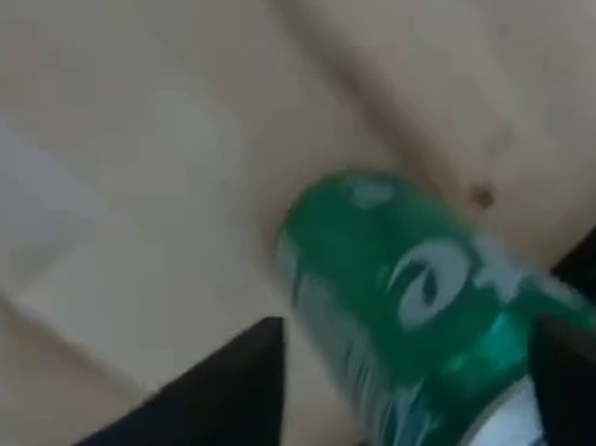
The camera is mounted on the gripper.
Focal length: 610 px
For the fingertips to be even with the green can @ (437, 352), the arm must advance 24 mm.
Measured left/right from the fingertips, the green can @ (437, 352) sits 13 mm right.
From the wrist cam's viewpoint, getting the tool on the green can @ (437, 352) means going down.
